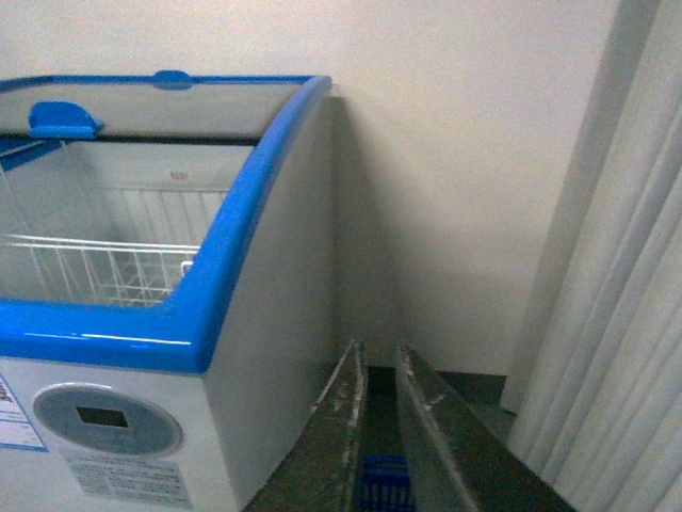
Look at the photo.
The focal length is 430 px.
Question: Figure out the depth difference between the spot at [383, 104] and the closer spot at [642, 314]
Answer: My estimate is 7.0 inches.

